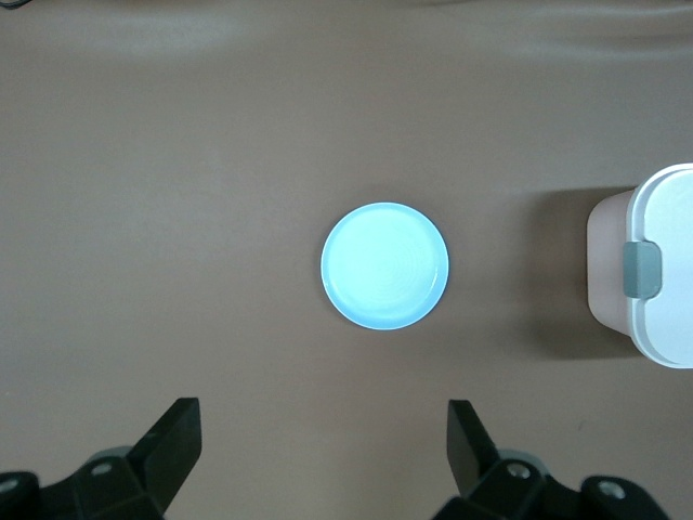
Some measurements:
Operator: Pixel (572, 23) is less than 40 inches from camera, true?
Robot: Yes.
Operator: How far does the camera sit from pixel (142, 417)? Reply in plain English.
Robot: Looks like 25.1 inches.
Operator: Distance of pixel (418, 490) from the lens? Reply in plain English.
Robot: Maybe 25.5 inches.
